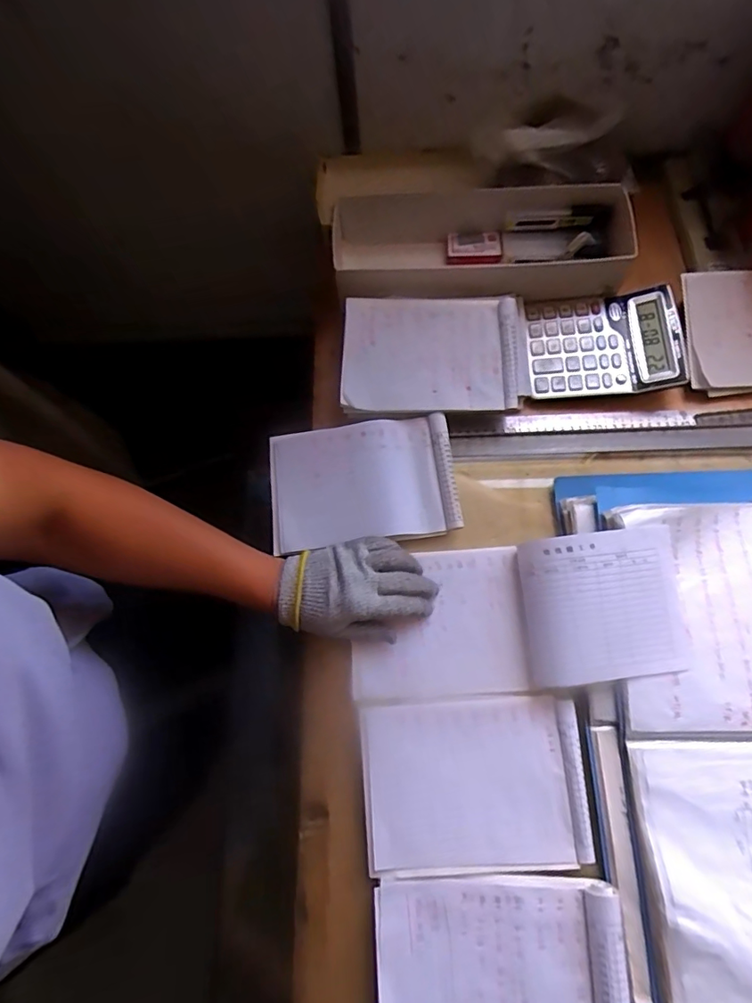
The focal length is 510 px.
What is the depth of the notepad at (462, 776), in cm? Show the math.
Endpoints: (364, 790), (586, 790)
Real size ~ 20.4 cm
Size in pixels = 586 - 364 = 222 px
Depth = focal length * real size / size in pixels = 510 * 20.4 / 222 = 46.9 cm
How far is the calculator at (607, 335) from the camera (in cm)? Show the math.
Endpoints: (527, 357), (683, 334)
Real size ~ 18.3 cm
Size in pixels = sqrt((683 - 527)**2 + (357 - 334)**2) = 158 px
Depth = focal length * real size / size in pixels = 510 * 18.3 / 158 = 59.1 cm
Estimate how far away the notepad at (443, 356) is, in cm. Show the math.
Endpoints: (342, 366), (524, 365)
Real size ~ 20.8 cm
Size in pixels = sqrt((524 - 342)**2 + (366 - 365)**2) = 182 px
Depth = focal length * real size / size in pixels = 510 * 20.8 / 182 = 58.3 cm
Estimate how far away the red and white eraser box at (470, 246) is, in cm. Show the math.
Endpoints: (445, 250), (502, 248)
Real size ~ 7.3 cm
Size in pixels = sqrt((502 - 445)**2 + (250 - 248)**2) = 57 px
Depth = focal length * real size / size in pixels = 510 * 7.3 / 57 = 65.3 cm
